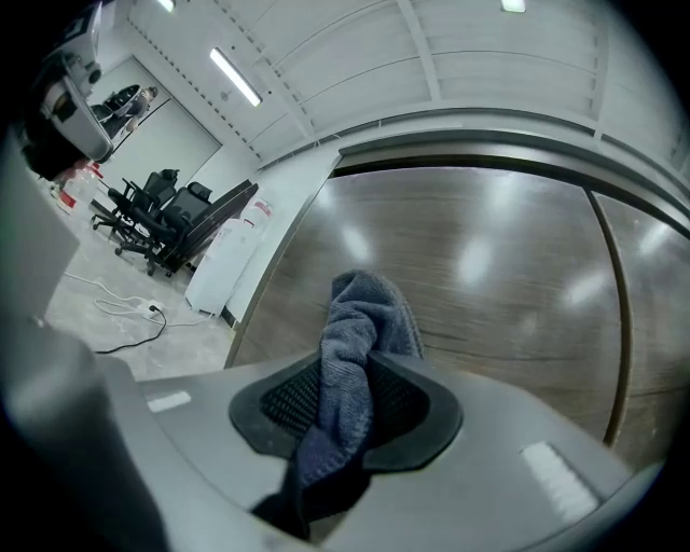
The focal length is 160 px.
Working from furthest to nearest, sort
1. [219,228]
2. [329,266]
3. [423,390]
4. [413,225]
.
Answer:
1. [219,228]
2. [329,266]
3. [413,225]
4. [423,390]

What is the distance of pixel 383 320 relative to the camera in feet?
0.345

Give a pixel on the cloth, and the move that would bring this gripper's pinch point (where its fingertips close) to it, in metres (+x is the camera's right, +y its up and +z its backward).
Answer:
(361, 323), offset (0.015, 0.020, 0.003)

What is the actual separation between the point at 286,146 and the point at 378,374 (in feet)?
11.277

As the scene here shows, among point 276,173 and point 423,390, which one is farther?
point 276,173

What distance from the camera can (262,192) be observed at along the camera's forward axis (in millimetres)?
1298

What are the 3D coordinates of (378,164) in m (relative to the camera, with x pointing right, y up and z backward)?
(0.044, 0.166, -0.216)

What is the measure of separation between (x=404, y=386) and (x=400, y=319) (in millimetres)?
45

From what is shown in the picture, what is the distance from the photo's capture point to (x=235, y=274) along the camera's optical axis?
1.186 meters

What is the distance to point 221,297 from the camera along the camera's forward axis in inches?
43.66

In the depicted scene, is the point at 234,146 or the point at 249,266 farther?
the point at 234,146

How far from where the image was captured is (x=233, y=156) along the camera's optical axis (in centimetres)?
238.4

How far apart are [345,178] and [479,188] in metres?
0.180

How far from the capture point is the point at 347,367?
9.2cm

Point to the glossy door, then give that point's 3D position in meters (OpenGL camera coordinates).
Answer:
[496,268], at (0.108, 0.003, -0.095)

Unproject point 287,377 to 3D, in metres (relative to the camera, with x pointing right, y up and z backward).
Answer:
(-0.030, -0.051, -0.067)

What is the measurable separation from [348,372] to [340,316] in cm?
3.7

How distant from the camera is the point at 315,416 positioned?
0.085 metres

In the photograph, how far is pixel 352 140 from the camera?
160.7 cm
